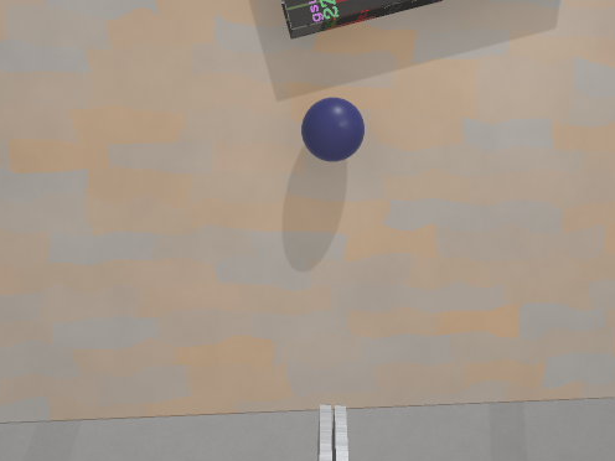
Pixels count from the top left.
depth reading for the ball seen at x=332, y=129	0.29 meters
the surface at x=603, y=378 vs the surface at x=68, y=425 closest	the surface at x=603, y=378
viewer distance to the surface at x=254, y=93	0.32 meters
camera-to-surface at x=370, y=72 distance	0.33 meters
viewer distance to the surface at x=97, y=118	0.32 meters
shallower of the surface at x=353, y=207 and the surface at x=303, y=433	the surface at x=353, y=207
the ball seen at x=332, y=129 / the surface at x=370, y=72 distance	0.07 meters
